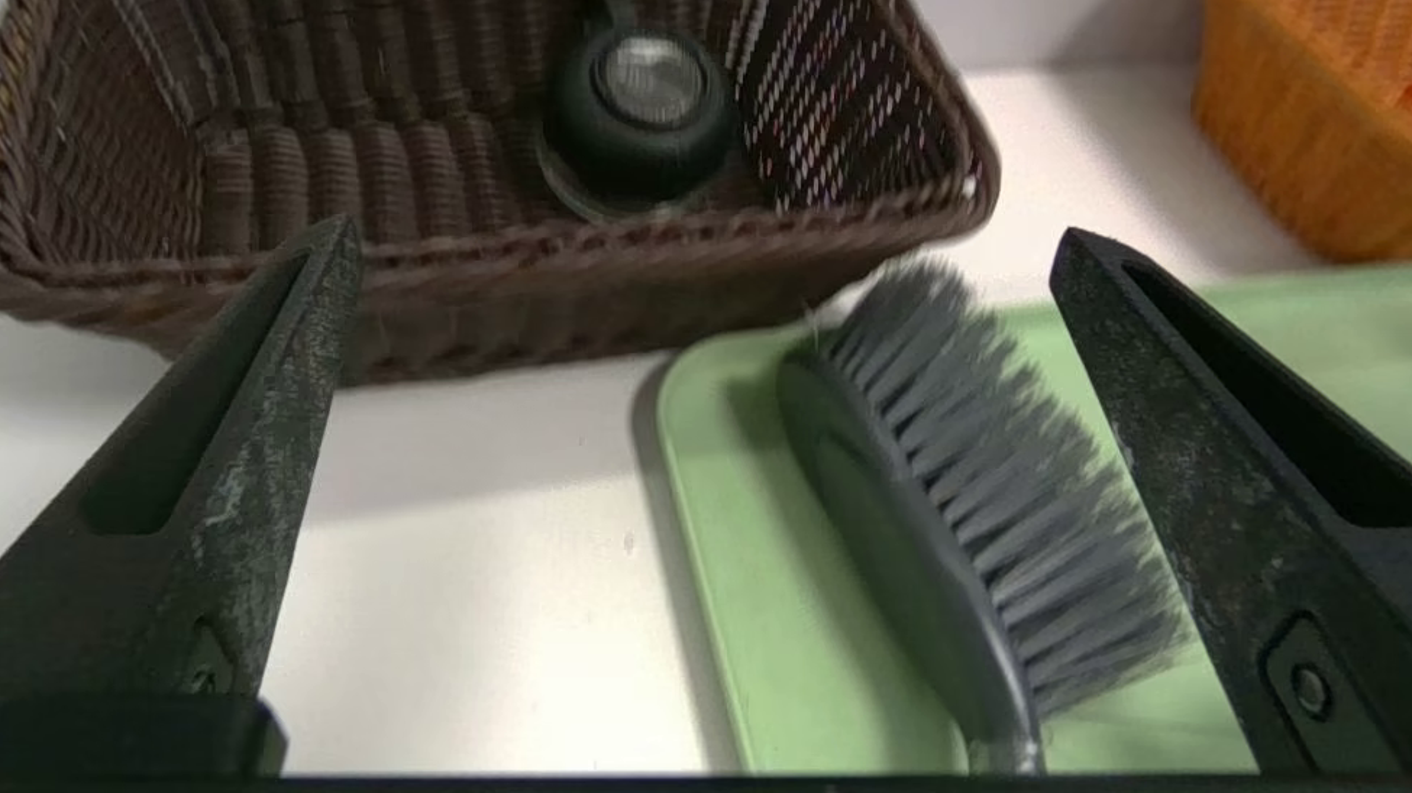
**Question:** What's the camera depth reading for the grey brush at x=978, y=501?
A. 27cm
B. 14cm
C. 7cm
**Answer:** A.

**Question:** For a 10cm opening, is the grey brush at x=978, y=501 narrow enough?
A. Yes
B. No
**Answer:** A.

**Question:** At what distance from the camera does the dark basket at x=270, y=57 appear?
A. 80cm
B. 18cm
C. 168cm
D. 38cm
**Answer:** D.

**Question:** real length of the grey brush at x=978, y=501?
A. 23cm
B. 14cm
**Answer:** B.

